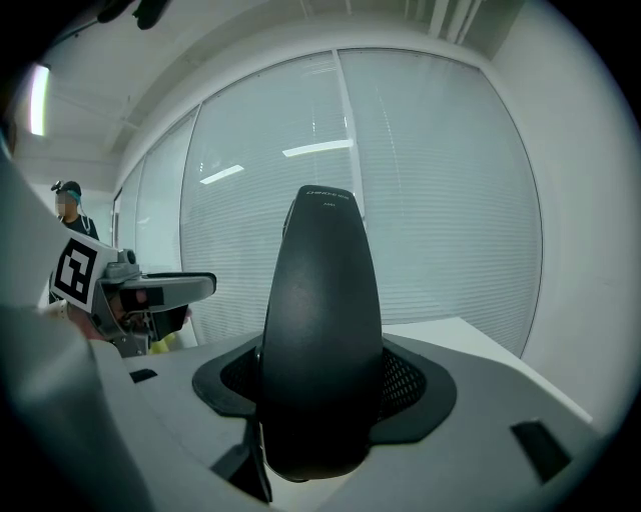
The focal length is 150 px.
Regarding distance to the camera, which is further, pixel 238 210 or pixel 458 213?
pixel 238 210

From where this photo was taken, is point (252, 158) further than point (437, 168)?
Yes

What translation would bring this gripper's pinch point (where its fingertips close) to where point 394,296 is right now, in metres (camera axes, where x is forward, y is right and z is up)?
(0.435, 0.287, -0.108)

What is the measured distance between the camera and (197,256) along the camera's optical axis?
0.719 metres

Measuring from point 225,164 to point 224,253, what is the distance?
48.4cm

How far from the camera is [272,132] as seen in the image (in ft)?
2.012

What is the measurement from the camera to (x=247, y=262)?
0.657m

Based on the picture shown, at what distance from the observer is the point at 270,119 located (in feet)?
2.014

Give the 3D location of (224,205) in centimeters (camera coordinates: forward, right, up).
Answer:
(67.0, -48.9, 25.1)

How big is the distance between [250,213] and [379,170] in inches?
22.93

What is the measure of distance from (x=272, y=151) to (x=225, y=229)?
0.442m

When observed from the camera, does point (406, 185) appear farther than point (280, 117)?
No

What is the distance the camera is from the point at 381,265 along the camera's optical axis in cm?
54.9

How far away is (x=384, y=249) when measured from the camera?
21.46 inches

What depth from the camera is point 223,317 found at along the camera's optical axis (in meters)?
0.700

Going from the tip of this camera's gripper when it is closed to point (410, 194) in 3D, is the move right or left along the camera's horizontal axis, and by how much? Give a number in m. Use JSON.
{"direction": "right", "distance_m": 0.350}

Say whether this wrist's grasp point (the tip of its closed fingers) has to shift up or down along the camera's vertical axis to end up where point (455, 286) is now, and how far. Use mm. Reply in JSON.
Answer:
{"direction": "down", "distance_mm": 74}

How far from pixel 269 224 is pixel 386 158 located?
561 millimetres

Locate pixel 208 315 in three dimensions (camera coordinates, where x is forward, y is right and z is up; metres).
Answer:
(0.723, -0.652, -0.351)

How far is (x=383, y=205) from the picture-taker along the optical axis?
0.540 meters

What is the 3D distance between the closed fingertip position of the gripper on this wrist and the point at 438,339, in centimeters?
52.3

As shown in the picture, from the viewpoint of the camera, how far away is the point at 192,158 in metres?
0.722

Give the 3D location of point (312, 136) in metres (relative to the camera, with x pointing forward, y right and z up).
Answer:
(0.581, -0.039, 0.537)

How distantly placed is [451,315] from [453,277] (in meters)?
0.162

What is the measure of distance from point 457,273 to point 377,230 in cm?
37.7
